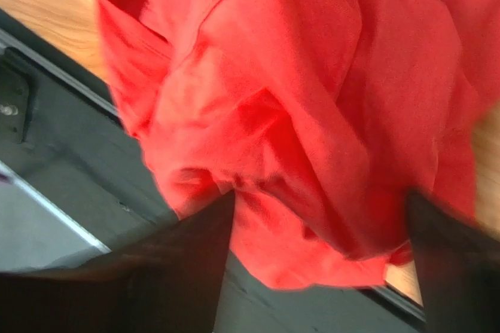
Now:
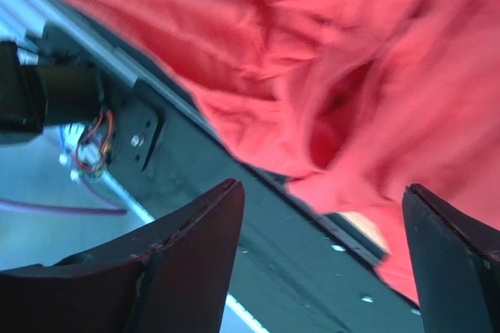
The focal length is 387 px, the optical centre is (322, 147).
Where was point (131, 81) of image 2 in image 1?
[1, 50]
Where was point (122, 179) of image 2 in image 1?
[4, 155]
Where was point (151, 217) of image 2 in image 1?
[38, 193]
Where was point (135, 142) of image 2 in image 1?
[8, 112]
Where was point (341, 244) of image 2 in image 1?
hidden
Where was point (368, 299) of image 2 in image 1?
hidden
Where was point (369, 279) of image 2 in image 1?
hidden
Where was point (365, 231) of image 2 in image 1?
hidden
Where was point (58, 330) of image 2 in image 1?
on the gripper
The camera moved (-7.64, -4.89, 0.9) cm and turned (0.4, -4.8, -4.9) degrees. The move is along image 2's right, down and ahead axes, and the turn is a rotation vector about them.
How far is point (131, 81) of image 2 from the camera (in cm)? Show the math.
Match in image 1: (1, 50)
Lens distortion: too large to triangulate
Estimated depth ≈ 37.6 cm
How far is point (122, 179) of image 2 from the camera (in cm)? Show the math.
Match in image 1: (4, 155)
Lens distortion: too large to triangulate
Estimated depth ≈ 40.6 cm
